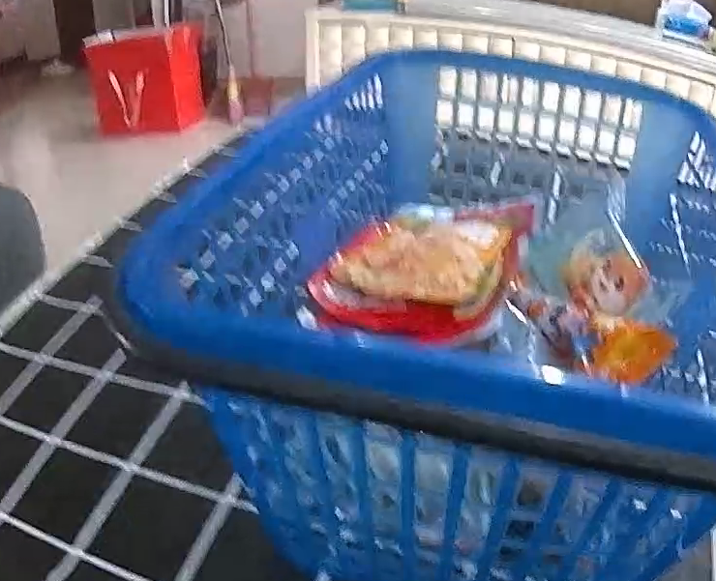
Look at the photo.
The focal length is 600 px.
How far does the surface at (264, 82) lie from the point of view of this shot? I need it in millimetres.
2055 mm

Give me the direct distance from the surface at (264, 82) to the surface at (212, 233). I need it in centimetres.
205.3 cm

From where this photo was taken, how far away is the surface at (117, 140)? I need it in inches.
75.3 in

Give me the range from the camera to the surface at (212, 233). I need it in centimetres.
16.7 cm

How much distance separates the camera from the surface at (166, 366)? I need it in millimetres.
111 mm

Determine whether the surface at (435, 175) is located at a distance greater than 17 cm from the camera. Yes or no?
Yes

